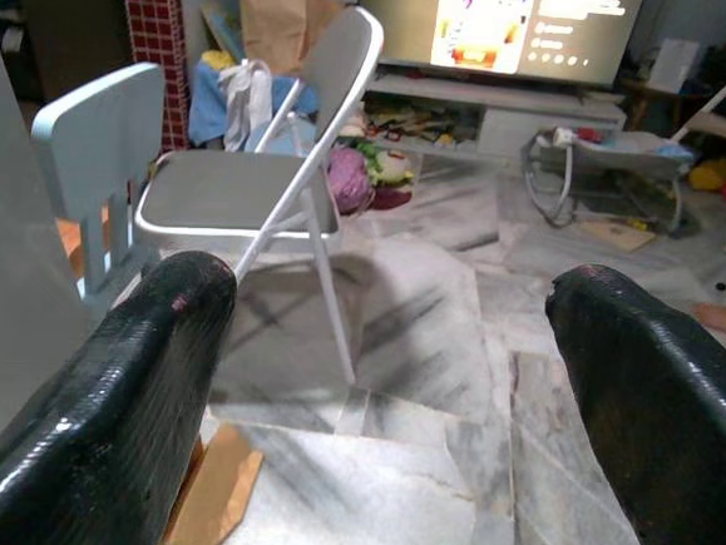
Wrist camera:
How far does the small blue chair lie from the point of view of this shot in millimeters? Roughly 762 mm
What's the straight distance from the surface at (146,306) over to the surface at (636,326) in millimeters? Roughly 73 mm
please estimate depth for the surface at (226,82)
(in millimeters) Roughly 1591 mm
